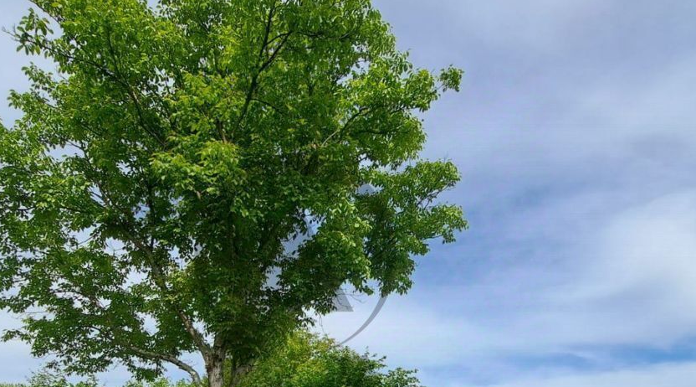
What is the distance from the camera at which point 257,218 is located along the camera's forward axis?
8.95 meters

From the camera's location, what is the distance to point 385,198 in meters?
11.3

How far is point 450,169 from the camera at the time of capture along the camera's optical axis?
11246 millimetres

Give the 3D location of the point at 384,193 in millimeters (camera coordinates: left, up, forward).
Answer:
(-848, -8, 11360)

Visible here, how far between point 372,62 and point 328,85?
1.10 meters

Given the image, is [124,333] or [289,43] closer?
[289,43]

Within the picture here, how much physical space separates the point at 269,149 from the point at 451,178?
477cm

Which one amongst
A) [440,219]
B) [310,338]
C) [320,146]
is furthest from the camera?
[310,338]

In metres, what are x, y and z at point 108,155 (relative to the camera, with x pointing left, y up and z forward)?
(4.97, 0.79, 8.94)

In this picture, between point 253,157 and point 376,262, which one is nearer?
point 253,157

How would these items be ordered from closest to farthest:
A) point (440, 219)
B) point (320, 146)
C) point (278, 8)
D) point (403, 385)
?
point (278, 8) < point (320, 146) < point (440, 219) < point (403, 385)

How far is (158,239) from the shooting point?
388 inches

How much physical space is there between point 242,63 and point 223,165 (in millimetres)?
1863

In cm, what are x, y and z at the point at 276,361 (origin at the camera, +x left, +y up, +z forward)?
(228, -531, 1388)

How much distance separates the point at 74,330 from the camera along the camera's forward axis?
9.47 meters

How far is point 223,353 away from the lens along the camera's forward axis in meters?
9.58

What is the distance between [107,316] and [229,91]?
233 inches

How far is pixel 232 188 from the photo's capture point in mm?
8227

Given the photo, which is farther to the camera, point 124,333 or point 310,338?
point 310,338

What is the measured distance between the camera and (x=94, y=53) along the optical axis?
7852 mm

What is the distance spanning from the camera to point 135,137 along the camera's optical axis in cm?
907

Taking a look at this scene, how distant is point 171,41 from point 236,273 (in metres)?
4.81

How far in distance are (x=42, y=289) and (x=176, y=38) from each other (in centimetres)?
601
